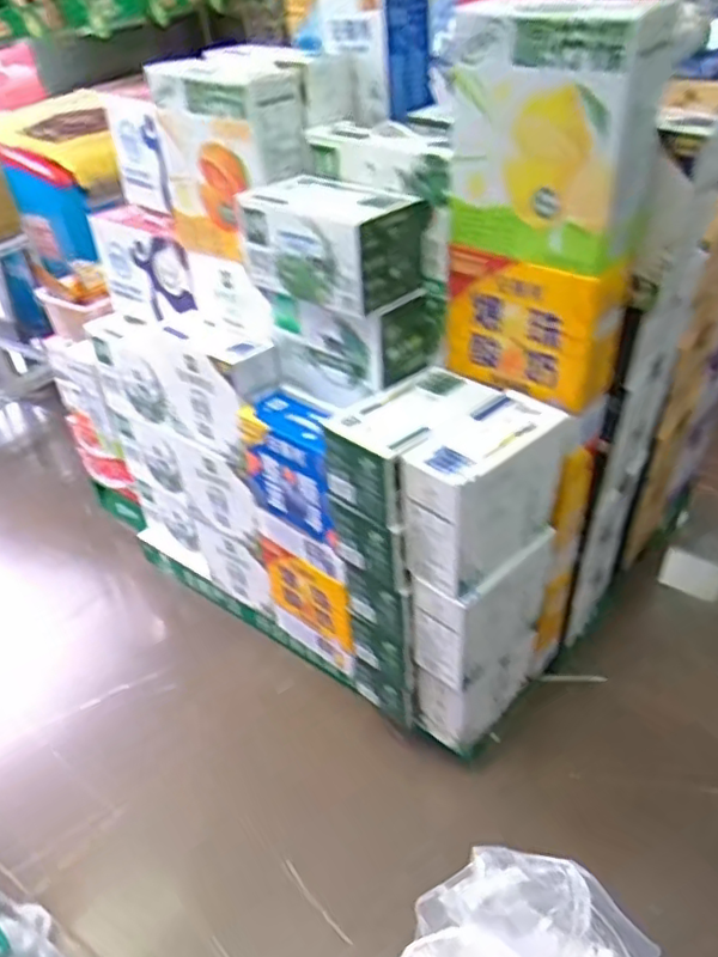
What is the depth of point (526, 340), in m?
1.082
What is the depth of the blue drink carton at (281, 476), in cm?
142.7
